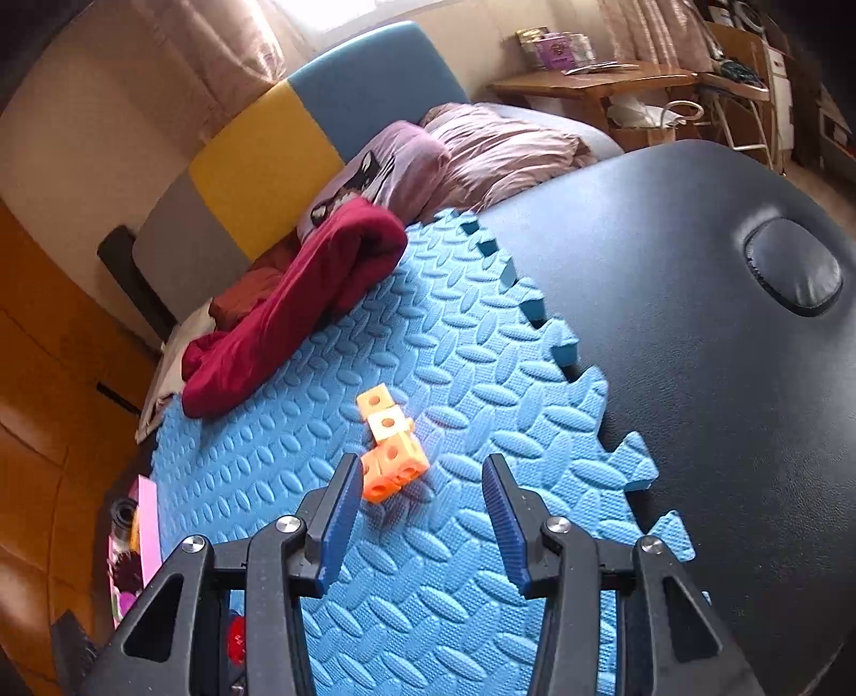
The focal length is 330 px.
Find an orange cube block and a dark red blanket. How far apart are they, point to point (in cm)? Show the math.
Orange cube block: pixel (396, 460), depth ≈ 16.6 cm
Dark red blanket: pixel (358, 247), depth ≈ 24.8 cm
Offset across the image ≈ 15.1 cm
Depth offset = 24.8 - 16.6 = 8.2 cm
Distance = √(offset across the image² + depth offset²) = √(15.1² + 8.2²) = 17.2 cm
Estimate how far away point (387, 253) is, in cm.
26.7
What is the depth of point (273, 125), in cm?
59.7
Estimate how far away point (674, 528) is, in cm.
10.4
